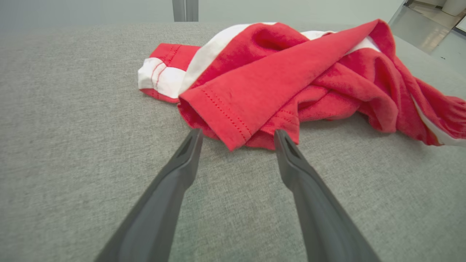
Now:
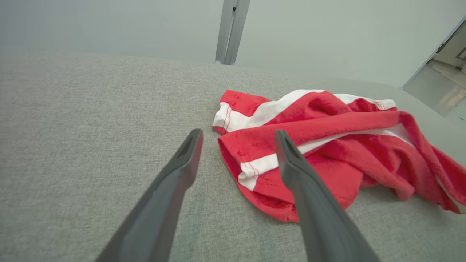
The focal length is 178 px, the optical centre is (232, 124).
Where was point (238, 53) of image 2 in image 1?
[200, 13]
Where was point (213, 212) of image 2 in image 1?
[137, 193]
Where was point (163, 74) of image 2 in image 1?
[87, 39]
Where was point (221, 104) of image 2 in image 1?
[147, 59]
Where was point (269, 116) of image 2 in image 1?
[205, 63]
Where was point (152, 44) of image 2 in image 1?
[97, 15]
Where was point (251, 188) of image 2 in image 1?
hidden
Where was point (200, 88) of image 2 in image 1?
[133, 49]
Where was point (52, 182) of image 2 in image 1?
out of view
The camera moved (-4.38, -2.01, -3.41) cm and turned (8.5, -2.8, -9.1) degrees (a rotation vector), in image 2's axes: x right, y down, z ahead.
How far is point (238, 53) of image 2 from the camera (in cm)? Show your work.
In image 1: (200, 13)
Lens distortion: small
With the camera's turn undone = (200, 13) rotated by (-8.5, 2.8, 9.1) degrees = (225, 45)
Disparity in x = 225 - 238 = -13 px
Pixels from centre = 225 - 232 = -7 px
Depth = (focal length * move right - pixels from centre * move ahead) / disparity = (178 * (-4.38) - (-7) * (-3.41)) / (-13) = (-779.64 - 23.87) / (-13) = -803.51 / (-13) = 61.8 cm
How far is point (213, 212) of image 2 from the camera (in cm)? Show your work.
In image 1: (137, 193)
Lens distortion: small
With the camera's turn undone = (137, 193) rotated by (-8.5, 2.8, 9.1) degrees = (130, 207)
Disparity in x = 130 - 213 = -83 px
Pixels from centre = 130 - 232 = -102 px
Depth = (focal length * move right - pixels from centre * move ahead) / disparity = (178 * (-4.38) - (-102) * (-3.41)) / (-83) = (-779.64 - 347.82) / (-83) = -1127.46 / (-83) = 13.6 cm
